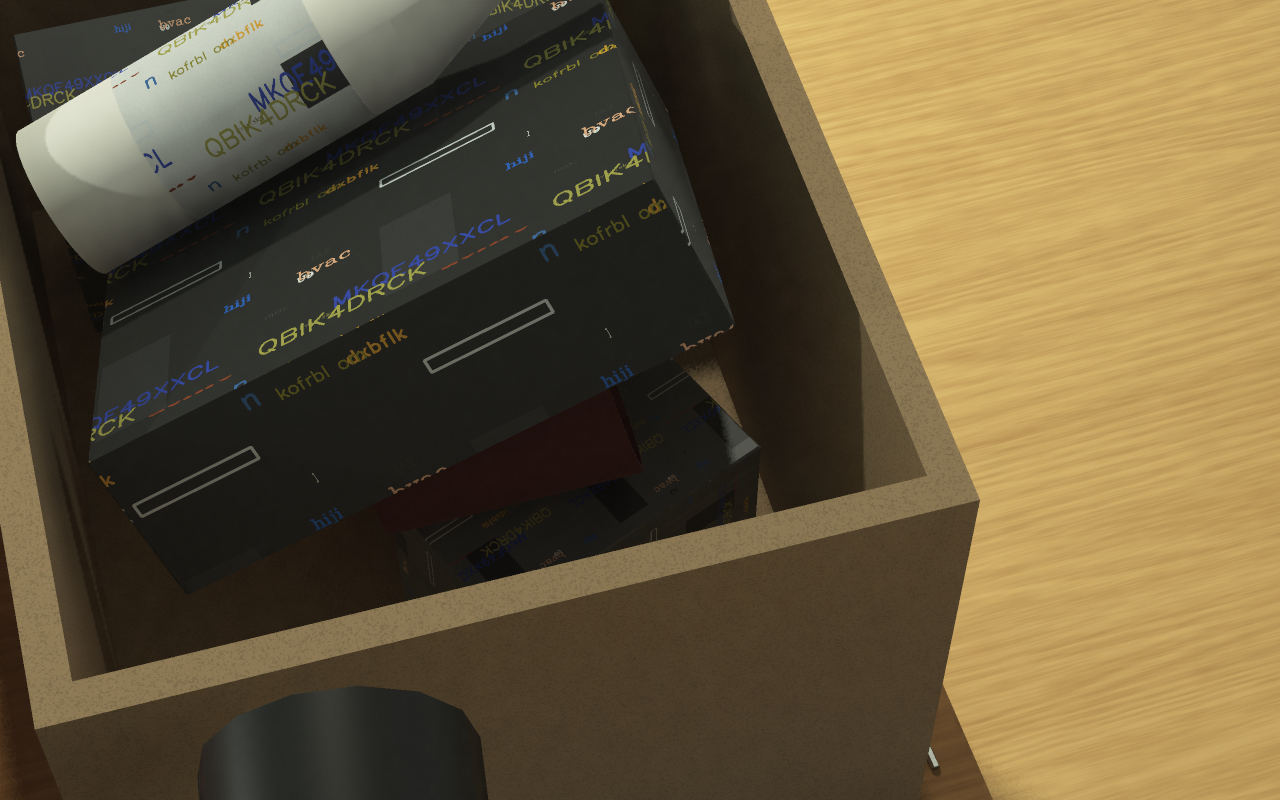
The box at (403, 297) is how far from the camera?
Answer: ~83.7 cm
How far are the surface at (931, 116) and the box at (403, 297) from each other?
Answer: ~149.3 cm
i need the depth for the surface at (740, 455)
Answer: ~99.9 cm
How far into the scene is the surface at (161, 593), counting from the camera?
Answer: ~104.9 cm
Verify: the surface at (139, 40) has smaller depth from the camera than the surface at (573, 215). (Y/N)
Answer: N
